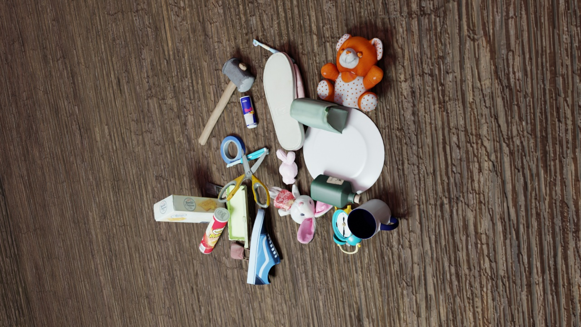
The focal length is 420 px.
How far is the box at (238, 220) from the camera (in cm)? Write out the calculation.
Endpoints: (241, 185), (245, 248)
Actual size ≈ 20.3 cm
Size in the image = sqrt((245 - 241)^2 + (248 - 185)^2) = 63 px
Depth = focal length * actual size / size in the image = 420 * 20.3 / 63 = 135.3 cm
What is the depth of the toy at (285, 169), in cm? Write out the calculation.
Endpoints: (281, 149), (287, 184)
Actual size ≈ 10.2 cm
Size in the image = sqrt((287 - 281)^2 + (184 - 149)^2) = 36 px
Depth = focal length * actual size / size in the image = 420 * 10.2 / 36 = 119.0 cm
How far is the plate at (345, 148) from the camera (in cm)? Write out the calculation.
Endpoints: (354, 108), (355, 192)
Actual size ≈ 22.3 cm
Size in the image = sqrt((355 - 354)^2 + (192 - 108)^2) = 84 px
Depth = focal length * actual size / size in the image = 420 * 22.3 / 84 = 111.5 cm
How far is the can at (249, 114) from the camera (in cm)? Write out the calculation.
Endpoints: (245, 95), (253, 128)
Actual size ≈ 10.1 cm
Size in the image = sqrt((253 - 245)^2 + (128 - 95)^2) = 34 px
Depth = focal length * actual size / size in the image = 420 * 10.1 / 34 = 124.8 cm
